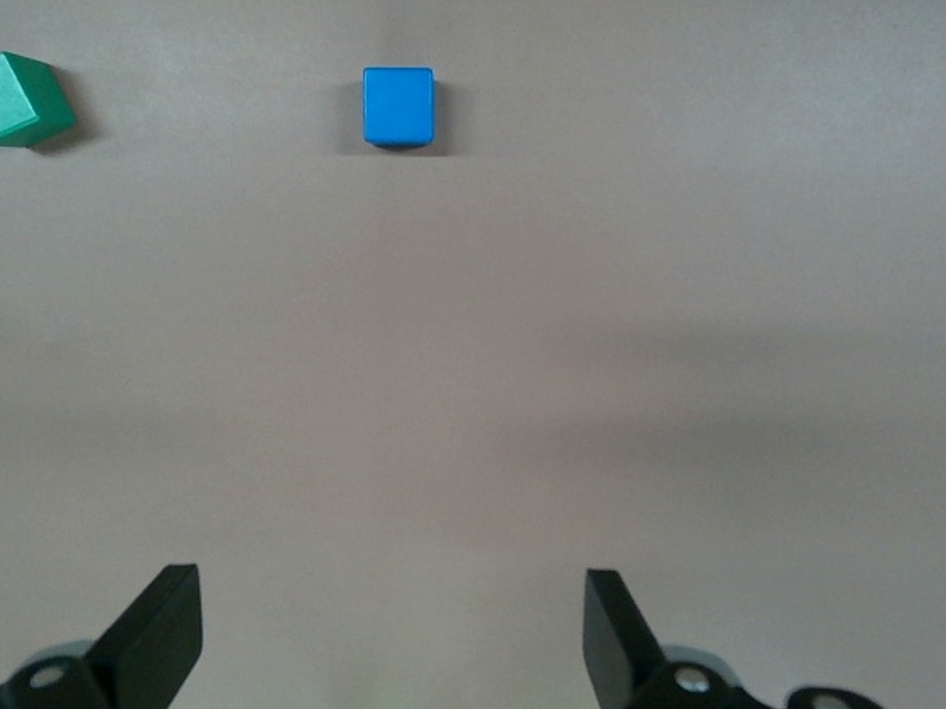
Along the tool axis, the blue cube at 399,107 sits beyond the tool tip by 12.4 inches.
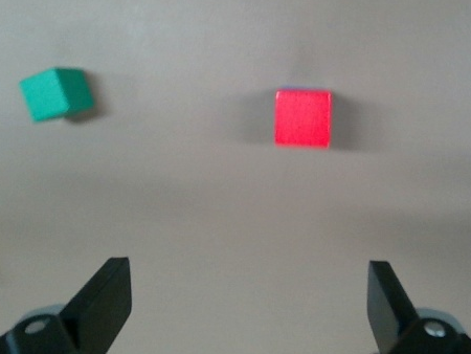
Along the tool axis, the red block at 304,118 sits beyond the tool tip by 8.9 inches.
